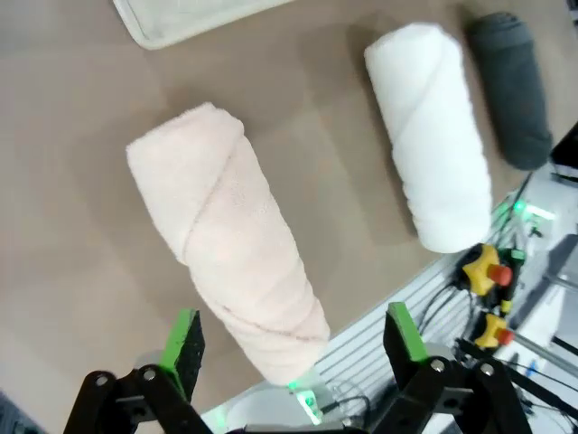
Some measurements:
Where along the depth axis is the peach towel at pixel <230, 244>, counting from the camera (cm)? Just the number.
19.3
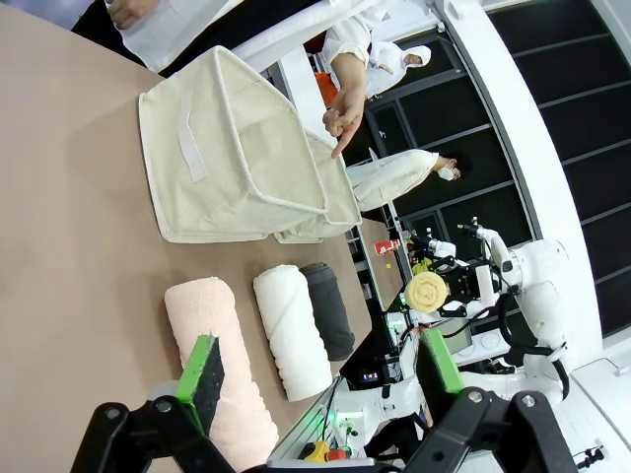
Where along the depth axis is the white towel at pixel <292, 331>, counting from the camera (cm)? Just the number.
52.8
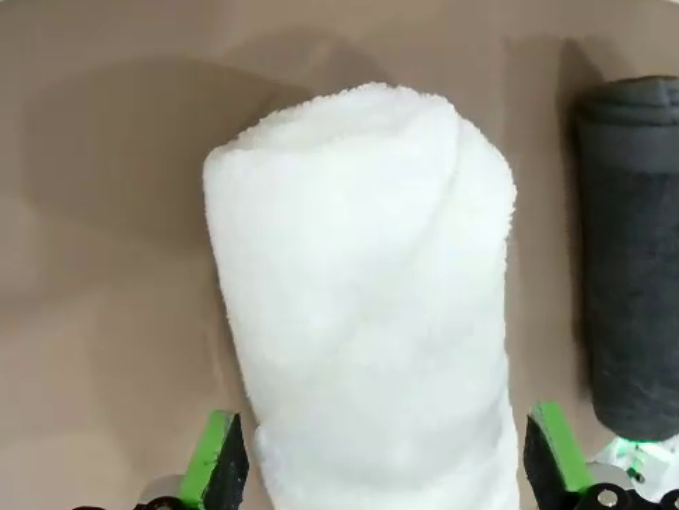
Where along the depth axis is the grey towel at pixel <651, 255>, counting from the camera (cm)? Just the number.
20.4
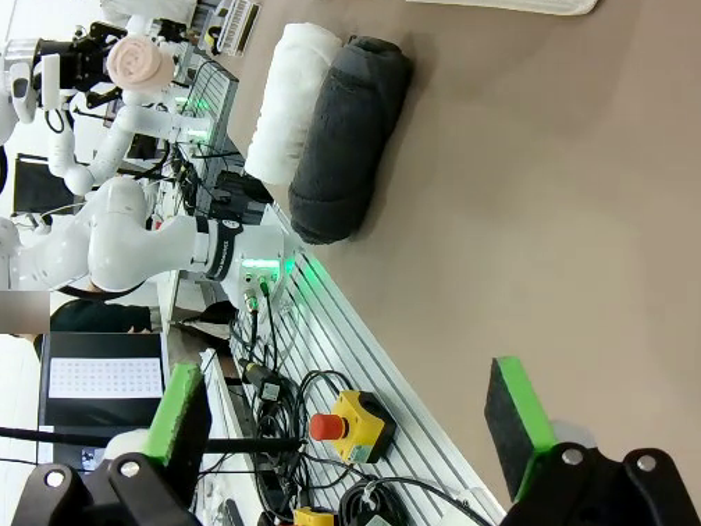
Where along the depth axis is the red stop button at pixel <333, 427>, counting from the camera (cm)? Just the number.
64.2
